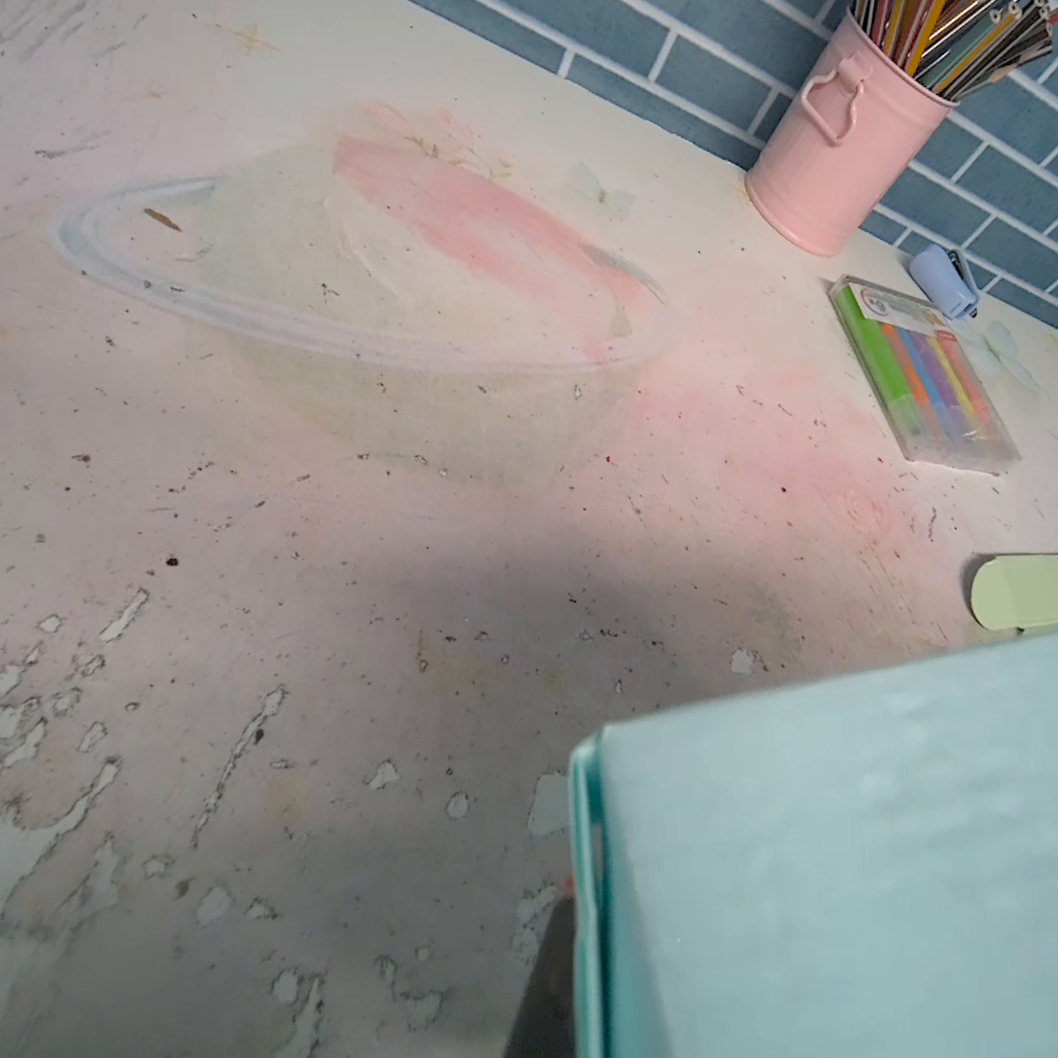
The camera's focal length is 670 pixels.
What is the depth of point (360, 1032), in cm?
16.8
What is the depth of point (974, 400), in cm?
47.1
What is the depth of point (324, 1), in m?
0.390
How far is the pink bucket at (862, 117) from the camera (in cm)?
46.3
